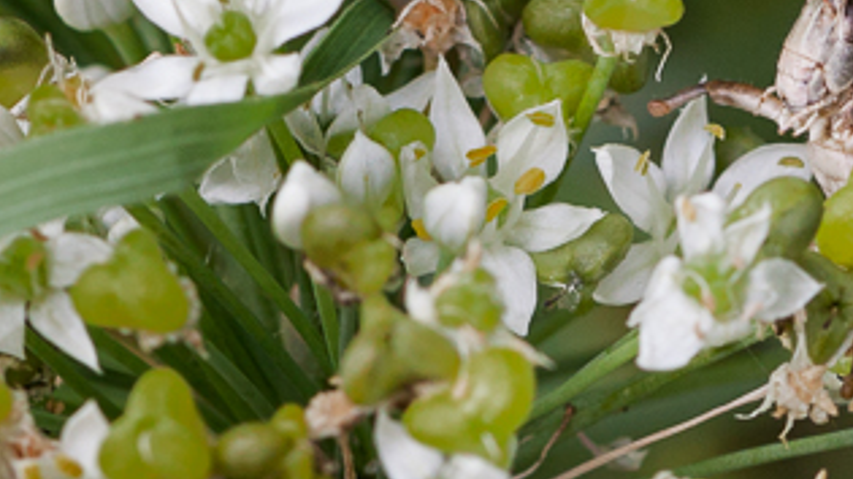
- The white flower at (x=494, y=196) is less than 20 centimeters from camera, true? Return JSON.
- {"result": true}
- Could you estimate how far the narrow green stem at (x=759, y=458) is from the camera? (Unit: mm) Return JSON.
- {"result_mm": 113}
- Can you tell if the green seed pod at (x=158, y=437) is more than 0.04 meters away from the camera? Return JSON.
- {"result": true}
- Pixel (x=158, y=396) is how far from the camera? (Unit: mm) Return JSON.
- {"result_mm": 95}
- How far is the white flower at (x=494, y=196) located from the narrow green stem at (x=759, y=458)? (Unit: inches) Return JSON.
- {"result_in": 0.8}
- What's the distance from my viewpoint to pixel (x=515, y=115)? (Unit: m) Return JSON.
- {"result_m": 0.114}
